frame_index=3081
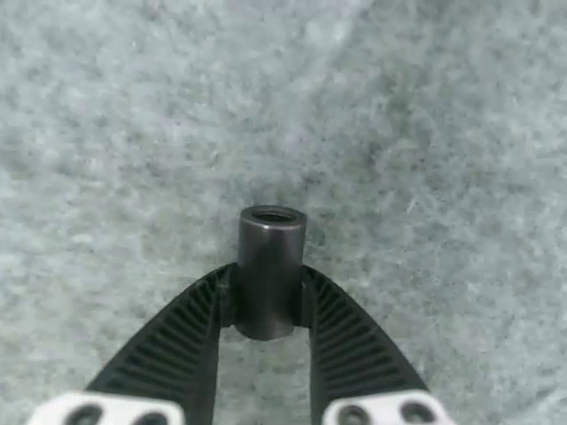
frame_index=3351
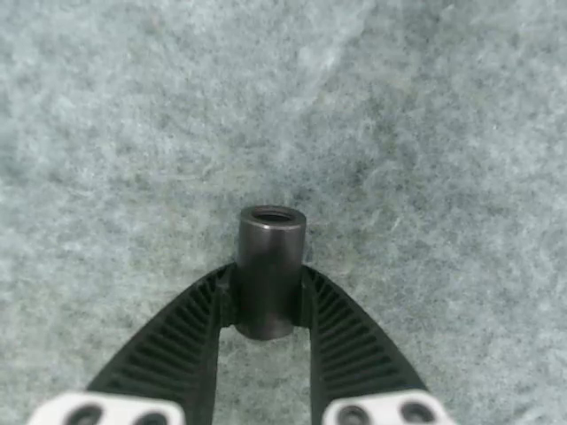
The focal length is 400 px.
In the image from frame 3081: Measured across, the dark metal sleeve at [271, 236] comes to 2 centimetres.
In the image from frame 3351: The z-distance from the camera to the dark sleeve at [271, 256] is 11 centimetres.
